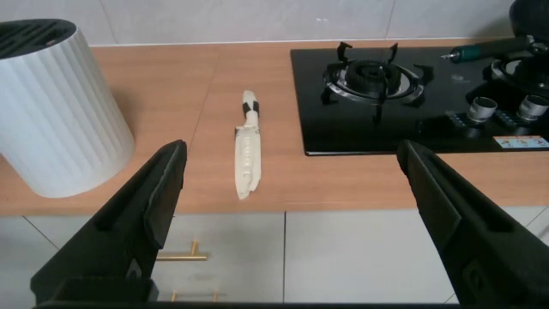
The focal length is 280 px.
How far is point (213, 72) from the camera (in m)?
0.675
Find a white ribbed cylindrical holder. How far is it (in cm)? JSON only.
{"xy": [56, 108], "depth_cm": 31.7}
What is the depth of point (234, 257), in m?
0.535
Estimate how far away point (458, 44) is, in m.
0.795
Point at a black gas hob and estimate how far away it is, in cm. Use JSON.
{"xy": [412, 86], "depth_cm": 60.9}
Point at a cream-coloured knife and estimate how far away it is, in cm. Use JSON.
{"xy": [247, 156], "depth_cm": 43.9}
